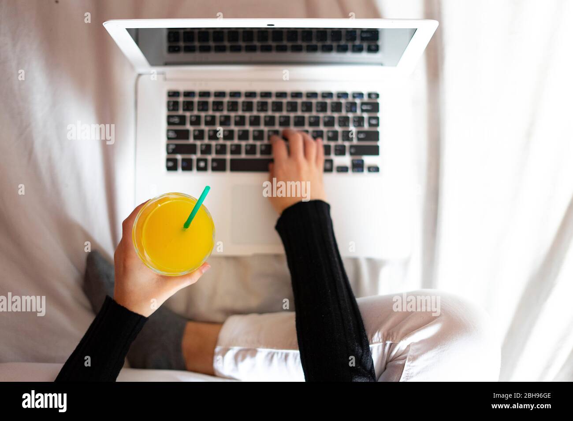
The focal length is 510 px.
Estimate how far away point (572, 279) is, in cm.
66.4
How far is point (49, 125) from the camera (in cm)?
64.3
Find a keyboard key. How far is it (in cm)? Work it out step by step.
Position in the image: (250, 164)
Edge pixels: (230, 164), (272, 161)
Size in the image = sqrt((272 - 230)**2 + (164 - 161)**2) = 42 px
Actual size ~ 5.2 cm
Distance = focal length * actual size / size in the image = 510 * 5.2 / 42 = 63.1 cm
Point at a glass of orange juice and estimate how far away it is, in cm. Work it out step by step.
Position in the image: (172, 234)
Edge pixels: (146, 203), (199, 266)
Size in the image = sqrt((199 - 146)**2 + (266 - 203)**2) = 82 px
Actual size ~ 8.6 cm
Distance = focal length * actual size / size in the image = 510 * 8.6 / 82 = 53.5 cm
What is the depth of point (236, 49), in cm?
60.6
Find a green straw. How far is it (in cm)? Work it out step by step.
Position in the image: (196, 207)
Edge pixels: (184, 229), (208, 186)
Size in the image = sqrt((208 - 184)**2 + (229 - 186)**2) = 49 px
Actual size ~ 5.0 cm
Distance = focal length * actual size / size in the image = 510 * 5.0 / 49 = 52.0 cm
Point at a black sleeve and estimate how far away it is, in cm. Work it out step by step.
Position in the image: (324, 298)
Edge pixels: (299, 202), (344, 379)
Size in the image = sqrt((344 - 299)**2 + (379 - 202)**2) = 183 px
Actual size ~ 22.0 cm
Distance = focal length * actual size / size in the image = 510 * 22.0 / 183 = 61.3 cm
